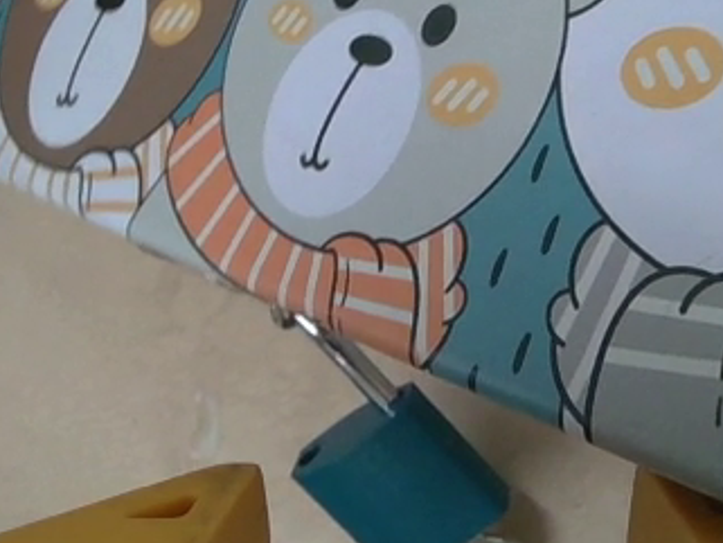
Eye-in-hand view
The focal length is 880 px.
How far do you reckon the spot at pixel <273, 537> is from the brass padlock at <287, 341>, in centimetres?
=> I can't see the brass padlock here.
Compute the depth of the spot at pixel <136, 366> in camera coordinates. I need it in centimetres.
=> Looks like 21.2cm.
